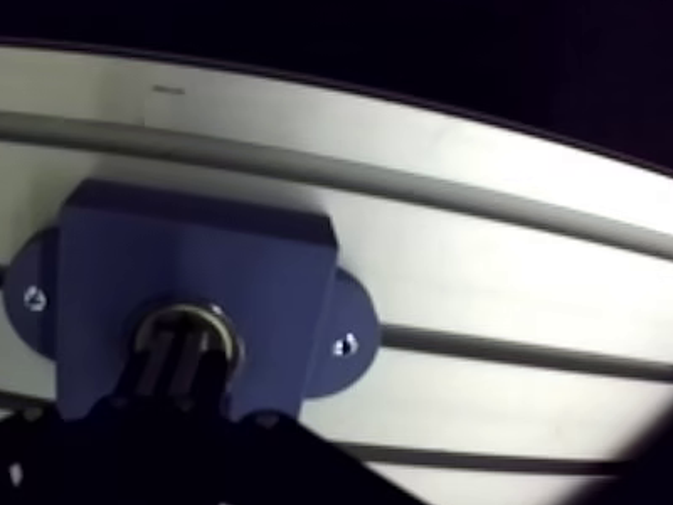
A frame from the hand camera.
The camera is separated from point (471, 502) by two hundred forty-eight millimetres.
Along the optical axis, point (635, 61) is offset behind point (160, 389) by forty-seven millimetres.
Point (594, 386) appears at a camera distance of two hundred twenty-nine millimetres.
